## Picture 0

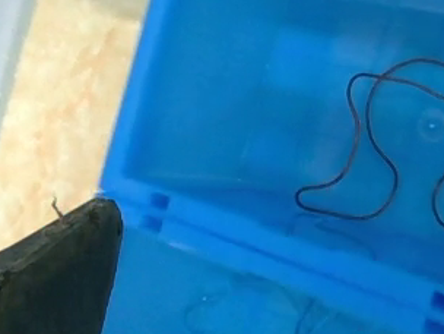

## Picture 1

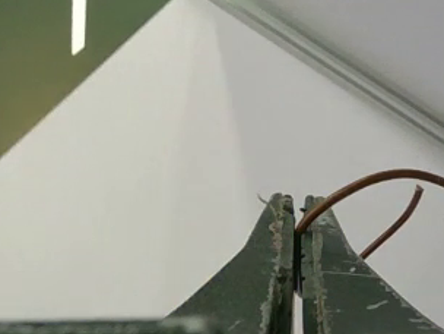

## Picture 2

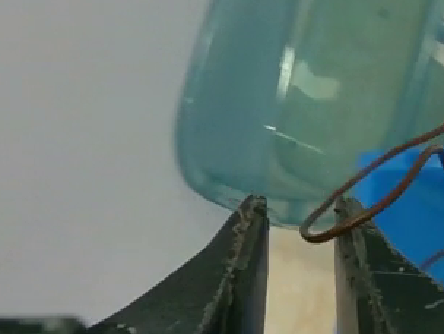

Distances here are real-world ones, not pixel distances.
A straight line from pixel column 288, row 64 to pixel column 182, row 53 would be 3.8in long.
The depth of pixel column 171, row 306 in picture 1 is 28.4in.
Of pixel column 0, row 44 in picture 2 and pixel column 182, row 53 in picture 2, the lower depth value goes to pixel column 0, row 44 in picture 2.
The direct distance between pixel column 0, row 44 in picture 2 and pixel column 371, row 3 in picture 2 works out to 11.4in.
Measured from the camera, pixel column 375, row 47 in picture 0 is 14.1in away.
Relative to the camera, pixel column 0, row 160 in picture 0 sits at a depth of 20.1in.
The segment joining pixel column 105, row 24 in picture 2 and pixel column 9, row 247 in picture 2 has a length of 7.2in.
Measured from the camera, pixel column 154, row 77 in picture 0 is 12.2in away.
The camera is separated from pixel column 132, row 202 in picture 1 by 30.4in.
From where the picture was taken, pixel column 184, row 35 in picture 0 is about 12.5in away.
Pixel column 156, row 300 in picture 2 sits 3.5in from the camera.
